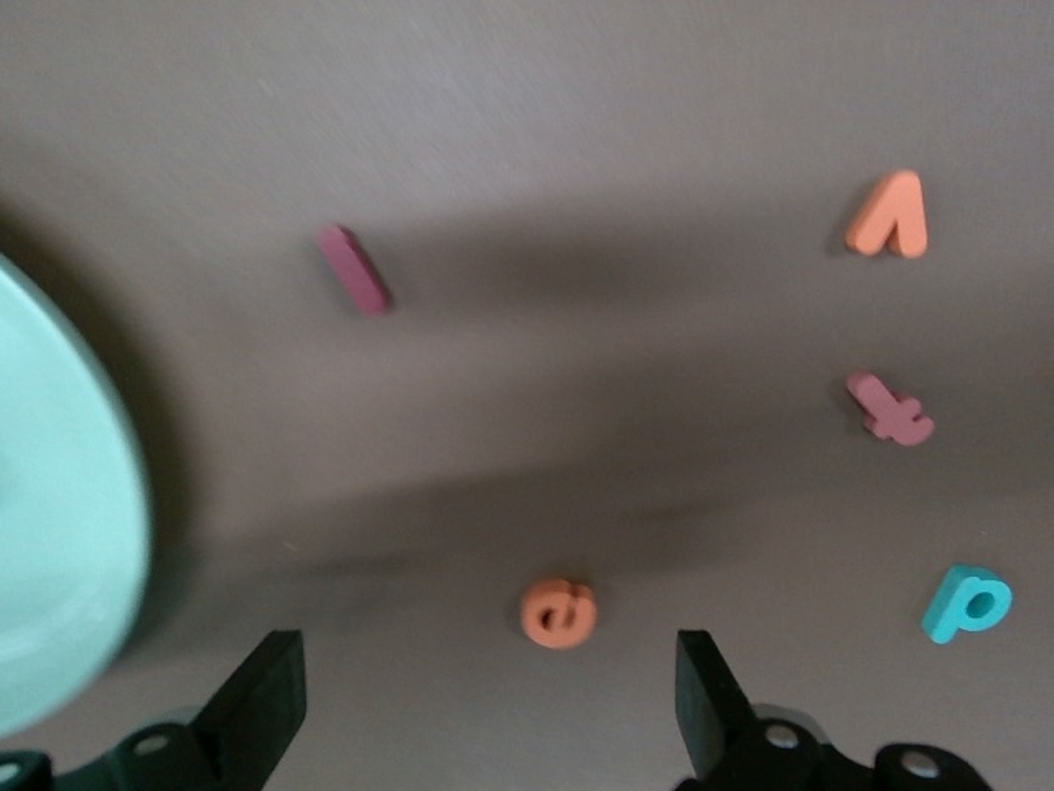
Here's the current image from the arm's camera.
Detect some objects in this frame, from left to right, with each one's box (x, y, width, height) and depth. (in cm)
- turquoise plate: [0, 257, 150, 480], 20.5 cm
- blue letter p: [922, 565, 91, 79], 23.7 cm

